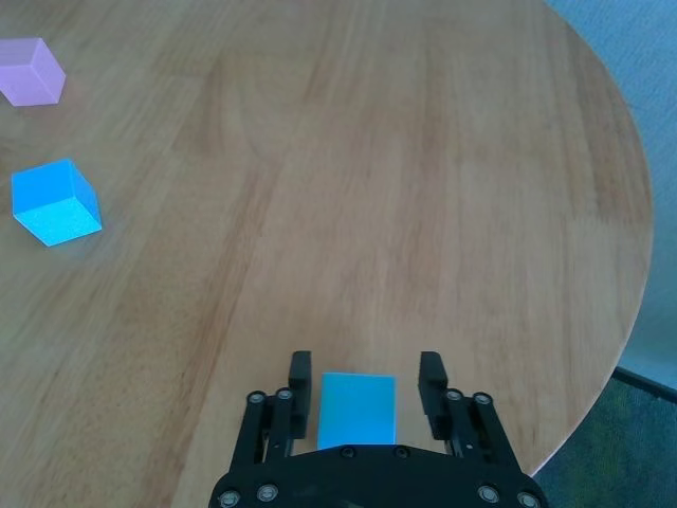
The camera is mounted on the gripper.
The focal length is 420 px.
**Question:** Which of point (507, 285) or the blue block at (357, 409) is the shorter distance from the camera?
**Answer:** blue block at (357, 409)

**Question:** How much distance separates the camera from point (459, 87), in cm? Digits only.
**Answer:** 30.7

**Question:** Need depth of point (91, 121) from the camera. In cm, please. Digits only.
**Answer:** 28.5

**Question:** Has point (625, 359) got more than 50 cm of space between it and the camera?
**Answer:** yes

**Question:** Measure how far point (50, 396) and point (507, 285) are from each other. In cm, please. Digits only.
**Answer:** 23.5

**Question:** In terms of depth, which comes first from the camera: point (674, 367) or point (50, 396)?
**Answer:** point (50, 396)

